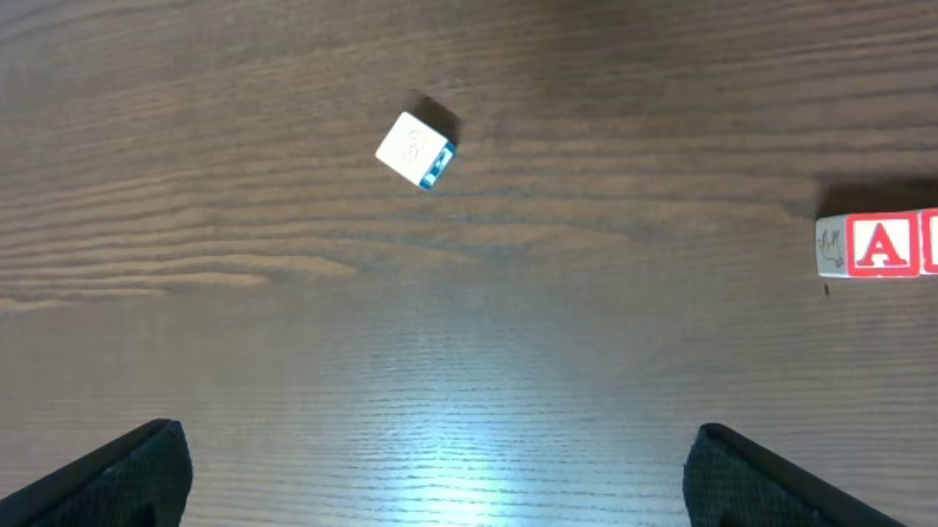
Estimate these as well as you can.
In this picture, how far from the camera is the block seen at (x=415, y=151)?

296 mm.

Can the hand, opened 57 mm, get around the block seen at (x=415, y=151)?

Yes.

